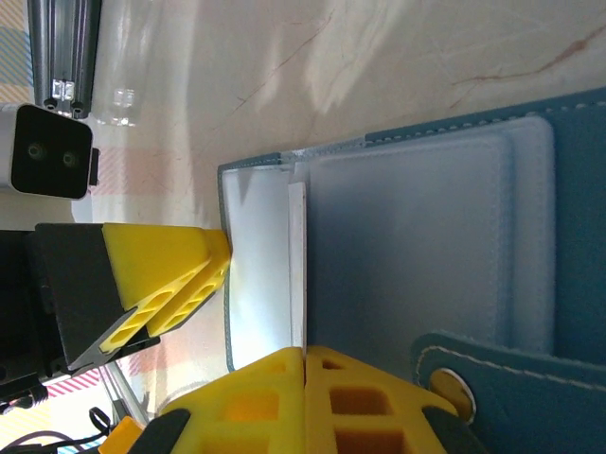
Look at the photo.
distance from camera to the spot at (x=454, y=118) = 3.3 in.
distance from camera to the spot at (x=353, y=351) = 4.4 in.
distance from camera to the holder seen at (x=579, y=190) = 2.4 in.
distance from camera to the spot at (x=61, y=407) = 25.8 in.
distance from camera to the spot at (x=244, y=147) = 6.6 in.
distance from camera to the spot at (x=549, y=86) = 2.7 in.
